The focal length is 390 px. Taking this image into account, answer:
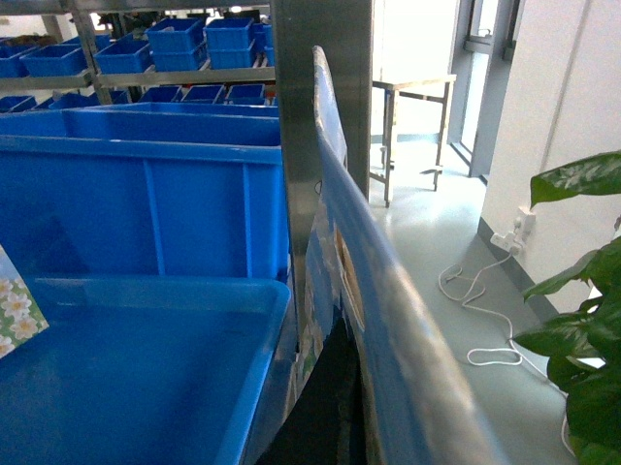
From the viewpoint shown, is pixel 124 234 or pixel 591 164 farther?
pixel 591 164

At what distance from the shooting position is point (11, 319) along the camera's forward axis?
0.34m

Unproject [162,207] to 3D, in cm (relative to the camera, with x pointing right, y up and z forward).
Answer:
(-16.2, 3.4, 39.7)

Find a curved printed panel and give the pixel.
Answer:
(388, 320)

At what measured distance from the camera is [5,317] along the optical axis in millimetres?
334

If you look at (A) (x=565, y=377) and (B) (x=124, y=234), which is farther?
(A) (x=565, y=377)

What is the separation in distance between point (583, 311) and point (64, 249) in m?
1.02

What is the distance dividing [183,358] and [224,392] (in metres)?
0.06

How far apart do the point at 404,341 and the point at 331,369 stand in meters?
0.02

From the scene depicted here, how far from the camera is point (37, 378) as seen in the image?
32.4cm

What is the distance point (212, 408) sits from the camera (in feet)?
0.99

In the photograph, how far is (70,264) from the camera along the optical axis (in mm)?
432

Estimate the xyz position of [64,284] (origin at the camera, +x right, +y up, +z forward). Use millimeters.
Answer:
(-277, -47, 417)

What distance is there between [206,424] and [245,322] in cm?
11.6

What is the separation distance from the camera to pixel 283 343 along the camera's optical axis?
0.33 metres

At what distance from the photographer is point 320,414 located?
0.07m

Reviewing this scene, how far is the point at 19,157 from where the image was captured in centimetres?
38.3

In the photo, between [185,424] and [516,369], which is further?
[516,369]
